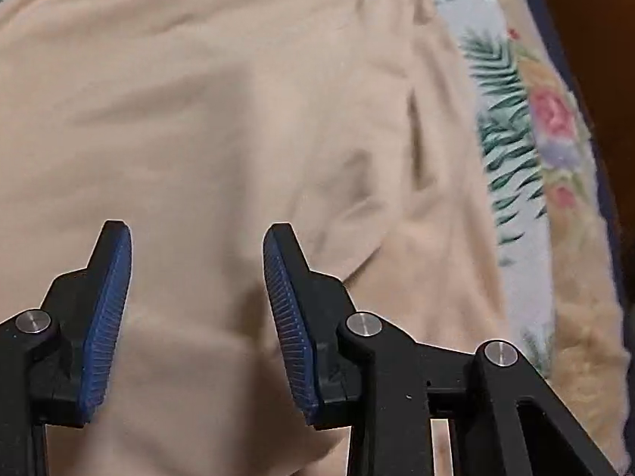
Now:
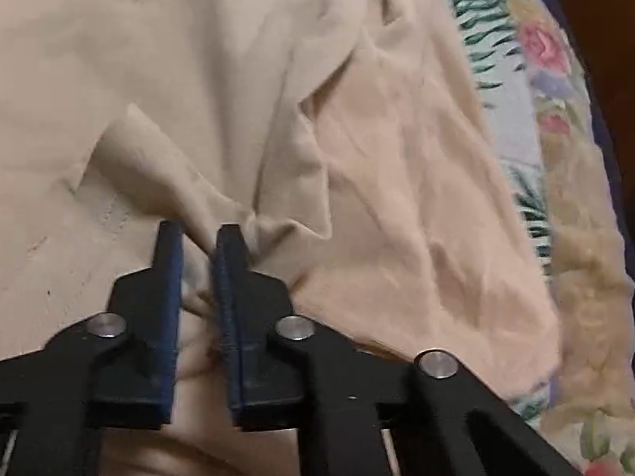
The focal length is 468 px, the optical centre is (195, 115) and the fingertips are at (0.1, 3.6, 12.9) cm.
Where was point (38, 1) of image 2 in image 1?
[48, 145]
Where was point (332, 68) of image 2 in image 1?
[358, 264]
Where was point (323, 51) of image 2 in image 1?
[353, 245]
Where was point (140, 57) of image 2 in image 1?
[159, 235]
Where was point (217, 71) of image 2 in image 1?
[242, 264]
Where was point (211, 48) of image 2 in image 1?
[235, 234]
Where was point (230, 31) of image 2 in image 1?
[255, 213]
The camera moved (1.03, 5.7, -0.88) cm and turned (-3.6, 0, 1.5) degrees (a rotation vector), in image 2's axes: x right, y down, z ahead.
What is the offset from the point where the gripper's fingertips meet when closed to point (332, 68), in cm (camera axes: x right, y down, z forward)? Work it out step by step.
In image 1: (358, 264)
Lens distortion: too large to triangulate
Depth by eye ~ 16.3 cm
Right of the camera = (x - centre x) * depth / focal length = (332 - 195) * 16.3 / 468 = 4.8 cm
Down from the camera = (y - centre y) * depth / focal length = (68 - 115) * 16.3 / 468 = -1.6 cm
Offset = (right, down, depth) - fingertips = (4.8, -1.6, 16.3) - (0.1, 3.6, 12.9) = (4.7, -5.2, 3.4) cm
Between the fingers? no
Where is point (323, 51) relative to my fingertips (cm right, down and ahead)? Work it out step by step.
In image 1: (353, 245)
Lens distortion: noticeable, but triangulation still works here
Corrected for the turn = (353, 245) rotated by (3.6, 0, -1.5) degrees = (354, 210)
Parallax in y = 210 - 51 = 159 px
Pixels from centre = 210 - 115 = 95 px
Depth = (focal length * move down - pixels from centre * move ahead) / parallax = (468 * 5.7 - 95 * (-0.88)) / 159 = (2667.6 - (-83.6)) / 159 = 2751.2 / 159 = 17.3 cm
Right of the camera ~ 4.9 cm
Down from the camera ~ -2.4 cm
Offset = (right, down, depth) - fingertips = (4.9, -2.4, 17.3) - (0.1, 3.6, 12.9) = (4.8, -6.0, 4.4) cm
Between the fingers? no
